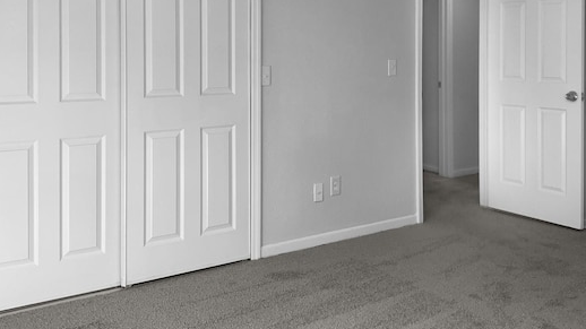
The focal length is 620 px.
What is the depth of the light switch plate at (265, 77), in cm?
369.1
